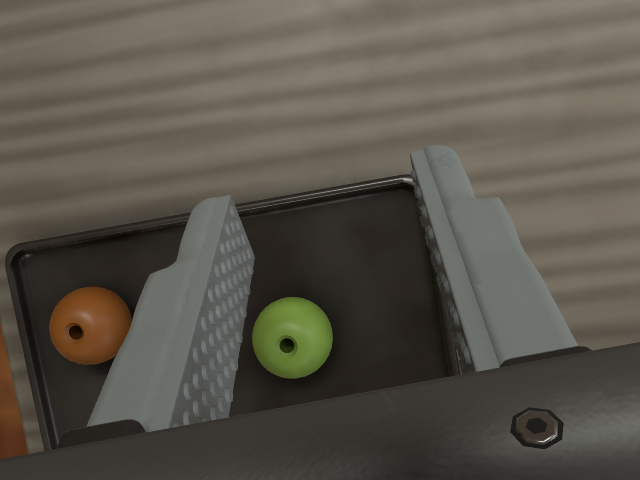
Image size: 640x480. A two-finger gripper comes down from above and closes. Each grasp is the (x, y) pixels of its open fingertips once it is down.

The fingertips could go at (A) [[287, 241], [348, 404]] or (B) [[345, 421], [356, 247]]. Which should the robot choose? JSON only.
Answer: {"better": "A", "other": "slips"}

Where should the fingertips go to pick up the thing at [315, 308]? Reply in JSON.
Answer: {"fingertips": [[244, 294], [351, 367]]}

